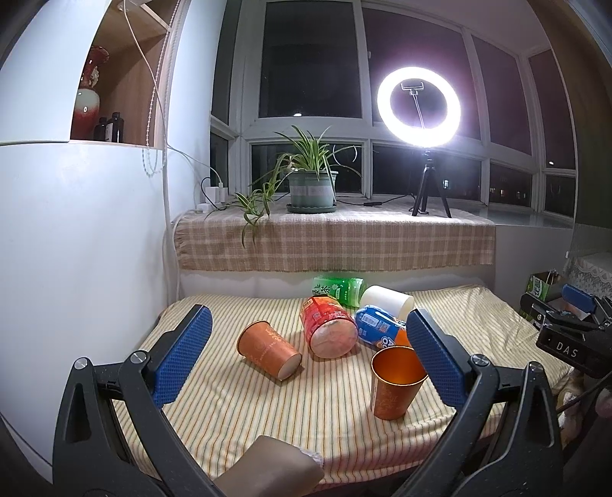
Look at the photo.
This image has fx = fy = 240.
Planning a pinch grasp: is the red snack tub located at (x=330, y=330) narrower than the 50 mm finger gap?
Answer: No
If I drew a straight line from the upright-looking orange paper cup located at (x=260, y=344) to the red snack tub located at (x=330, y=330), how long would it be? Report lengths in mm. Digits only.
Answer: 107
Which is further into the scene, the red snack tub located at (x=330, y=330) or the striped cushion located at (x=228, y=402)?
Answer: red snack tub
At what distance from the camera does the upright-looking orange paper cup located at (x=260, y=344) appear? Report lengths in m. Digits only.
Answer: 0.316
